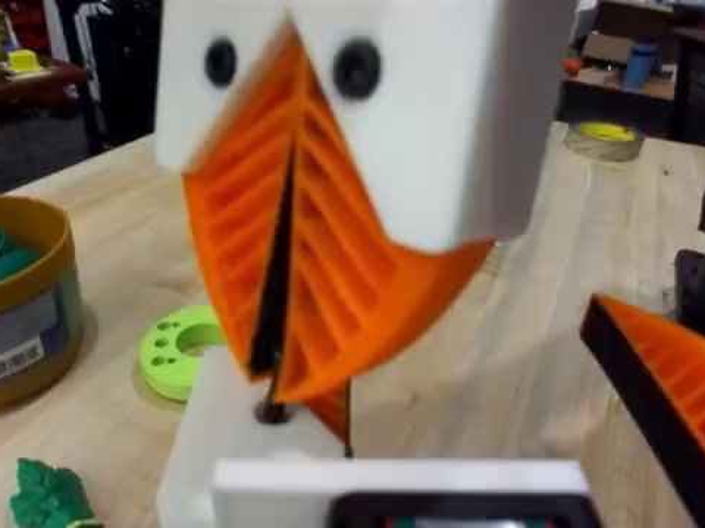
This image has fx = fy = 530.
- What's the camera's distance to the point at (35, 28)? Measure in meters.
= 2.759
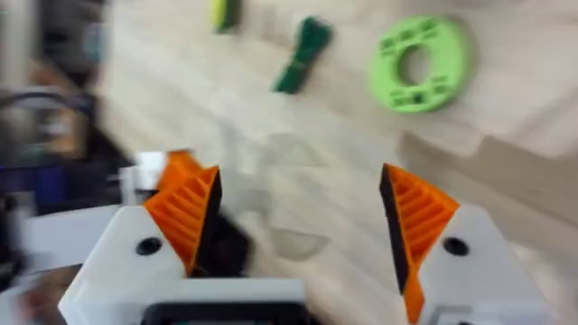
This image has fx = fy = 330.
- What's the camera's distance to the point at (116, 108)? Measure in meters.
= 0.808
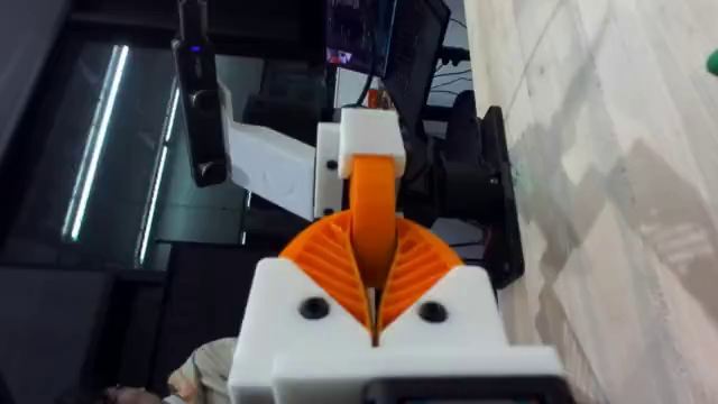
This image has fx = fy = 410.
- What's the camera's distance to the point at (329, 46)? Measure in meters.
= 1.186
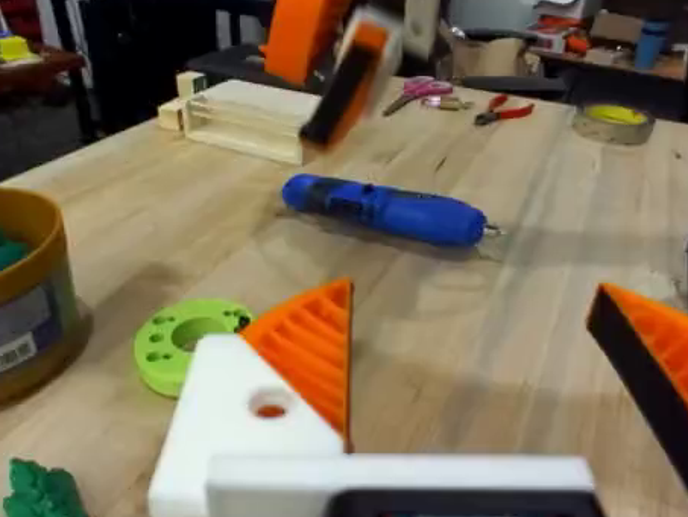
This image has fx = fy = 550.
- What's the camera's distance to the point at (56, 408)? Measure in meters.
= 0.357
